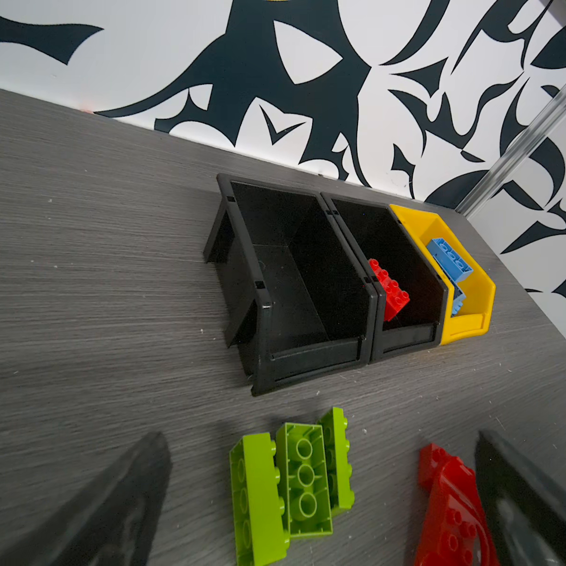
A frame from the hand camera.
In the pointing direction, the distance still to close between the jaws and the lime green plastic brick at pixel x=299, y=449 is 9 centimeters.
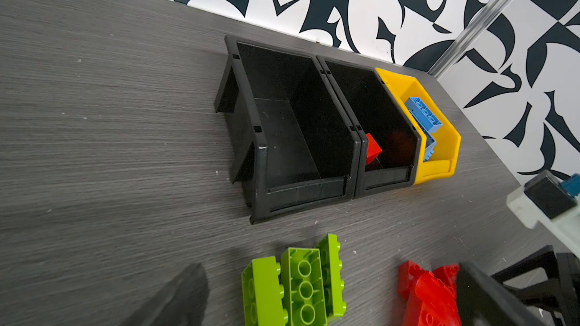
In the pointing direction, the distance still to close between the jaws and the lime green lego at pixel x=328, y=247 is 11 centimeters.
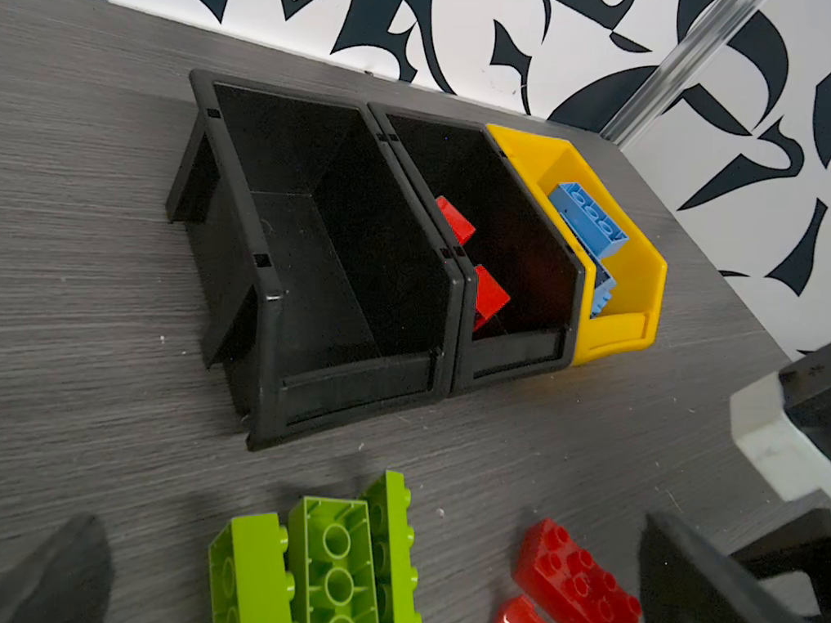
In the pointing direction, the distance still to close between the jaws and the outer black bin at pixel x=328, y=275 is 25 centimeters.
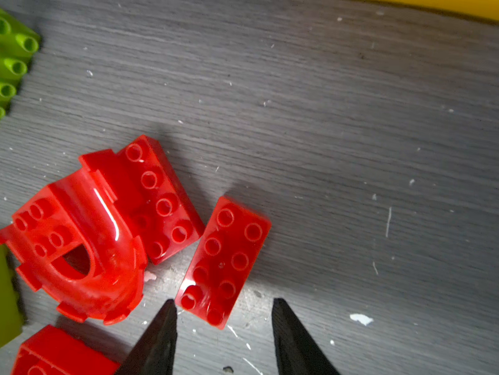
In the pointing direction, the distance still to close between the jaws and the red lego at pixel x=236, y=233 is 3 centimeters.
